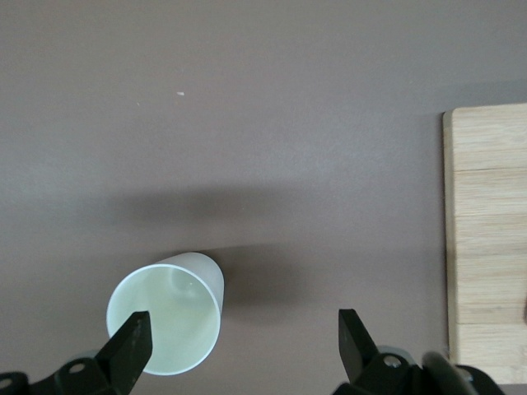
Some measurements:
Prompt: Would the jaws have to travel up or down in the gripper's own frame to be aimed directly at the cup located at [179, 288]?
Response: Down.

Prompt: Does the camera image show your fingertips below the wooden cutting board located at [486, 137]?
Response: Yes.

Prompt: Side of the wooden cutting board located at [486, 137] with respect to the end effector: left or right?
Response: Right.

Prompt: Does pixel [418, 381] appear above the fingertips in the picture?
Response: No.

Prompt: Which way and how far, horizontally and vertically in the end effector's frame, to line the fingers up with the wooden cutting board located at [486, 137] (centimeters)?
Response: 19 centimeters right / 10 centimeters up.

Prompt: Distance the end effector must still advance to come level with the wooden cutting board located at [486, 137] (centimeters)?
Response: 11 centimeters.

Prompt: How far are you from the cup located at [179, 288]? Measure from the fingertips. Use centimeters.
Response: 14 centimeters.

